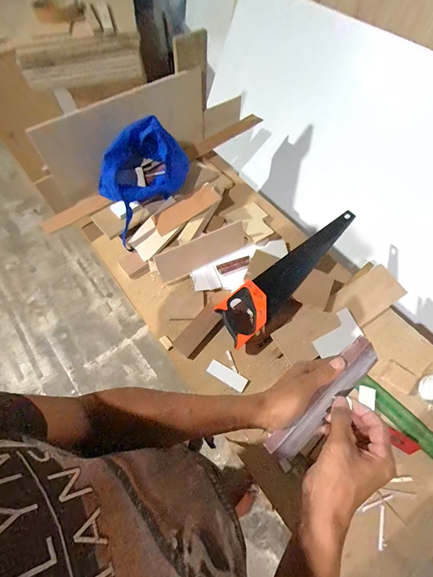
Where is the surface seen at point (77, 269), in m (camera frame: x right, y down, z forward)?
(-0.817, -0.110, 1.646)

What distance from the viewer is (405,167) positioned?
947 millimetres

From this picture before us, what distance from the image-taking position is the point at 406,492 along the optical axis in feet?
1.810

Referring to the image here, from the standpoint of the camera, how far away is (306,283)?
0.715 metres

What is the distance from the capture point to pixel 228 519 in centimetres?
36.5

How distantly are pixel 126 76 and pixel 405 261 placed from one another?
3.868 ft

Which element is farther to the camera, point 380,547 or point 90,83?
point 90,83

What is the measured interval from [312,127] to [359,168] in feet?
0.745

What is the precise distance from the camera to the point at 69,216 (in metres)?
0.728

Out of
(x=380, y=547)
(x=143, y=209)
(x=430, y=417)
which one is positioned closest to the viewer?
(x=380, y=547)

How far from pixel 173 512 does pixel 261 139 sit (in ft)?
4.065

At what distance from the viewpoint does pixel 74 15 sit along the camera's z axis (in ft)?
2.614

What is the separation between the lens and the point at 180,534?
0.915 feet

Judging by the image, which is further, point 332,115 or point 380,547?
point 332,115

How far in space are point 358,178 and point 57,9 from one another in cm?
102.1

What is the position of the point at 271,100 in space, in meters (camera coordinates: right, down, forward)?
(0.217, -0.742, 1.102)

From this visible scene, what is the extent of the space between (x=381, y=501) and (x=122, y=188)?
3.019 ft

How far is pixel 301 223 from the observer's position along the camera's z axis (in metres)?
1.181

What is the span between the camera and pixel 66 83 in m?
0.961

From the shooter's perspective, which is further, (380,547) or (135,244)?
(135,244)

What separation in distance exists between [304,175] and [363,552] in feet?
3.611

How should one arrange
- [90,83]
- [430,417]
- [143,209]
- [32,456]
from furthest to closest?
[90,83]
[143,209]
[430,417]
[32,456]

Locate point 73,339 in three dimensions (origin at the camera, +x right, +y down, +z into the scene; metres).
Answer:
(-0.765, 0.270, 1.495)
